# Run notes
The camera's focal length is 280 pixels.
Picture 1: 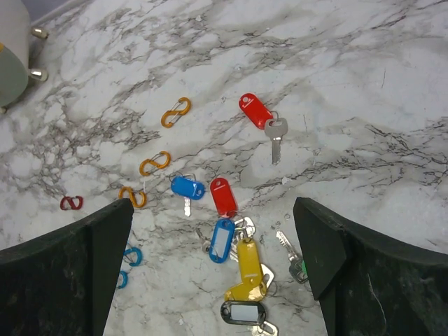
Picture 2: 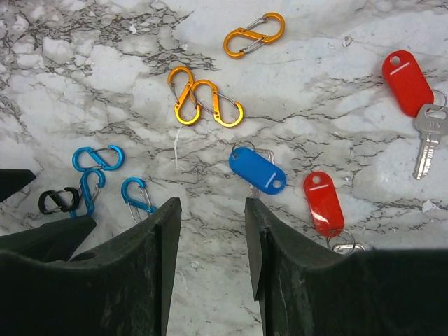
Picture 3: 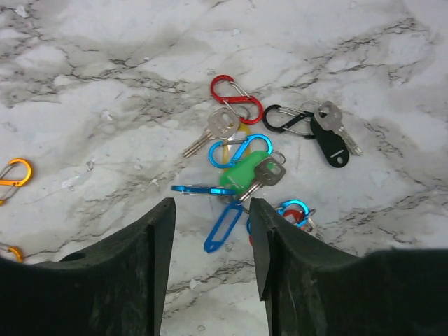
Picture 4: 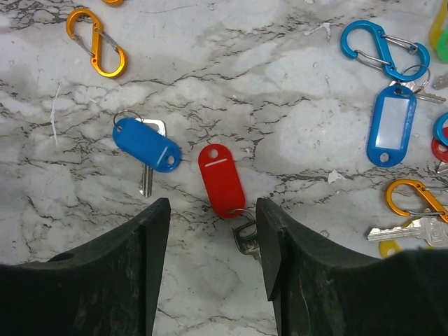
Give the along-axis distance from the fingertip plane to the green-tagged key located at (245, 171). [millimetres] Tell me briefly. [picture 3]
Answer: Roughly 58 mm ahead of the tips.
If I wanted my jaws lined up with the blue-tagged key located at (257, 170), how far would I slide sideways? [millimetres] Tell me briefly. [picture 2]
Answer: About 33 mm to the right, I think.
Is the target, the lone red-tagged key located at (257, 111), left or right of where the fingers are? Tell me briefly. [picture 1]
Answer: Should be right.
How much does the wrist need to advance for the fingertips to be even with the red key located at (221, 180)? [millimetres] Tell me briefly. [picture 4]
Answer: About 25 mm.
